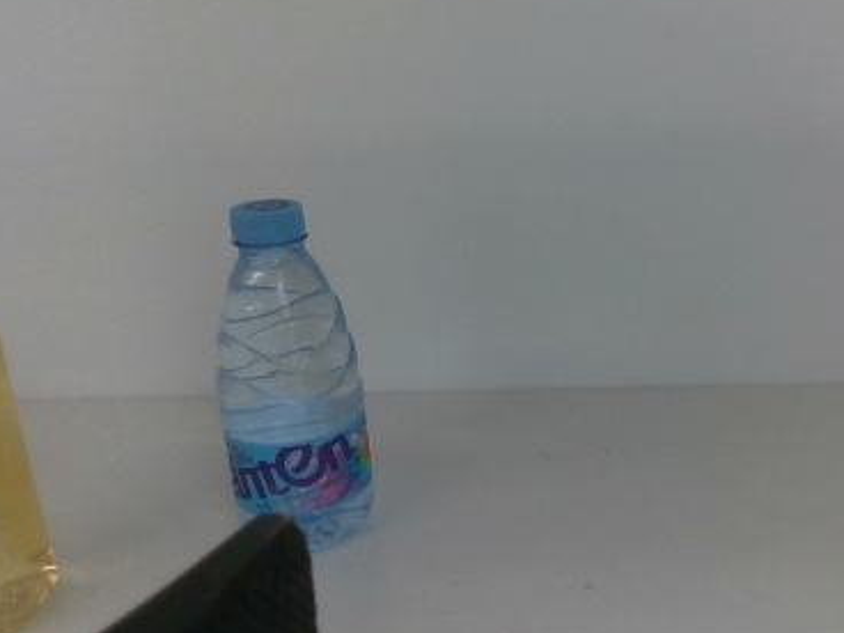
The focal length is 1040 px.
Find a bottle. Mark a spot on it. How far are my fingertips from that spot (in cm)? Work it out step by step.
Where the fingertips would meet: at (626, 579), depth ≈ 11.9 cm
Bottle: at (290, 388), depth ≈ 46.6 cm
Forward = object depth − fingertip depth = 46.6 − 11.9 = 34.7 cm
Right of the fingertips ≈ -13.2 cm
Down from the fingertips ≈ 0.7 cm
Straight-line distance = √(forward² + right² + down²) = √(34.7² + (-13.2)² + 0.7²) = 37.1 cm
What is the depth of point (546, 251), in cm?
63.5
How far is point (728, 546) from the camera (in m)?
0.481
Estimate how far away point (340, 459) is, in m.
0.482
